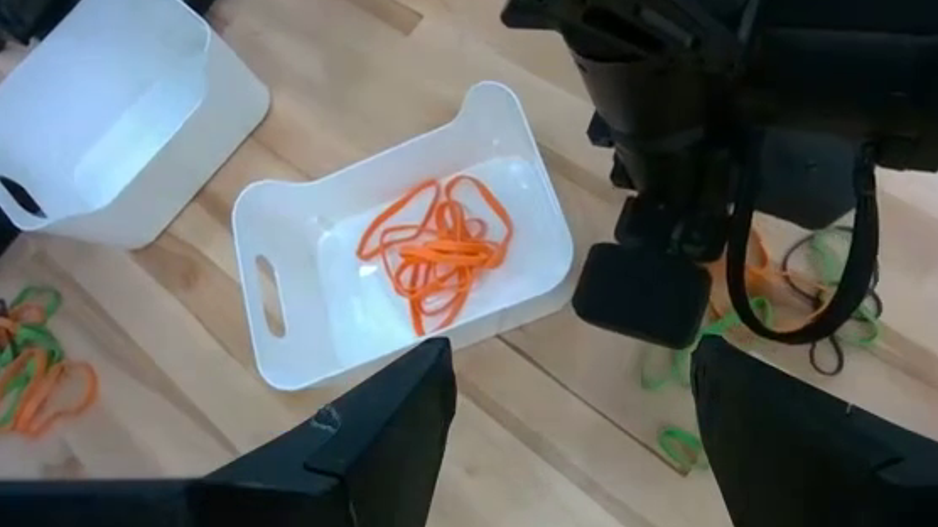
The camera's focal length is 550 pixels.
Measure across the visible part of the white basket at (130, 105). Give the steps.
Physical size ≈ 16.3 cm
Edge pixels: (36, 49), (189, 199)
Size in the image = √((189 − 36)² + (199 − 49)²) = 214 px
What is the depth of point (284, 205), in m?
0.400
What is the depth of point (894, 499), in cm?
5.7
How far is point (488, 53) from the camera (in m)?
0.434
